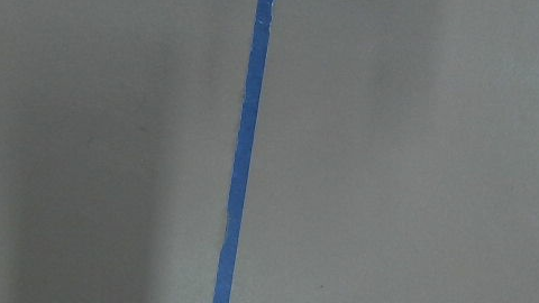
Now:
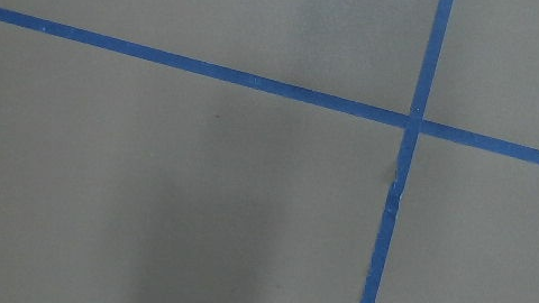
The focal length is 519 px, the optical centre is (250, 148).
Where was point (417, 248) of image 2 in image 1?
[297, 63]
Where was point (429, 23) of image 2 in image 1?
out of view
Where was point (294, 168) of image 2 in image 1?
out of view
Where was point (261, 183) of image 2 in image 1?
[103, 9]
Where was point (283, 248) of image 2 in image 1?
[142, 84]
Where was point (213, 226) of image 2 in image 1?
[54, 68]
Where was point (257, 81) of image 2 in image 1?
out of view
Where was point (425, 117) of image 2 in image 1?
out of view
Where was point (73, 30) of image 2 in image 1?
out of view
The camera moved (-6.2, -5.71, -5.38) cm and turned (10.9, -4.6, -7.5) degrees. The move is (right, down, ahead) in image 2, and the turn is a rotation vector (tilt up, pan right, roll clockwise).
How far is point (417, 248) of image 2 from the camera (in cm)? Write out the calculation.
Match in image 1: (297, 63)
Lens distortion: small
Corrected for the turn = (297, 63) rotated by (-10.9, 4.6, 7.5) degrees = (343, 171)
Disparity in y = 171 - 248 = -77 px
Pixels from centre = 171 - 148 = 23 px
Depth = (focal length * move down - pixels from centre * move ahead) / disparity = (519 * (-5.71) - 23 * (-5.38)) / (-77) = (-2963.49 - (-123.74)) / (-77) = -2839.75 / (-77) = 36.9 cm
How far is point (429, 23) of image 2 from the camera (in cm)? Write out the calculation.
Match in image 1: out of view, so can't triangulate
Depth ~ 38.7 cm
